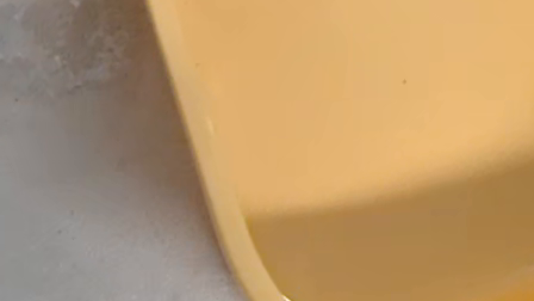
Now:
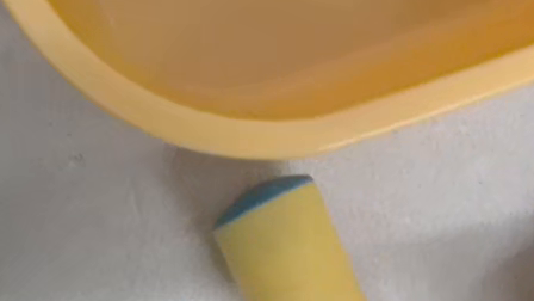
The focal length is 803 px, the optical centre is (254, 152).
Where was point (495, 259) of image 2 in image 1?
out of view
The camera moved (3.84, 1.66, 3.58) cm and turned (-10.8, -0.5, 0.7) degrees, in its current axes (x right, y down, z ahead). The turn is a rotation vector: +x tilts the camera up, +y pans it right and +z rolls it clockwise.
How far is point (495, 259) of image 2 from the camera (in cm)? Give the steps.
Same point in image 1: out of view, so can't triangulate
Estimated depth ≈ 19.3 cm
